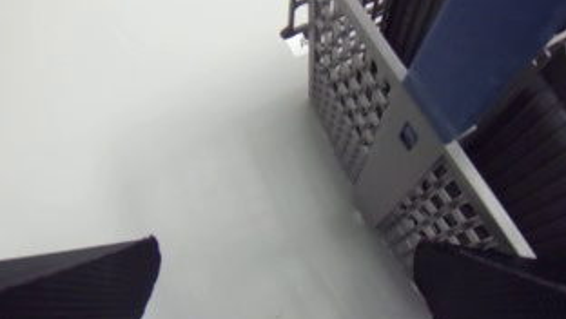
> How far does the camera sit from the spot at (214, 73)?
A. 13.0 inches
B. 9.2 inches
B.
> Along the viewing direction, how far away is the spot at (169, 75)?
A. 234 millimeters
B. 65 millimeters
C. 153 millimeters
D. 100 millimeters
A.
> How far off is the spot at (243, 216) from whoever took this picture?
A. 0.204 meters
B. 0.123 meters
A.
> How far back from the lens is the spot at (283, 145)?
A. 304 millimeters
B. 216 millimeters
B.
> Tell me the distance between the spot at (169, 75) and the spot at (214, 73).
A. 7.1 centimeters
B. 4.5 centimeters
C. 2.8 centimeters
C.
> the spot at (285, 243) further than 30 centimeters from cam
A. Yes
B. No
B.
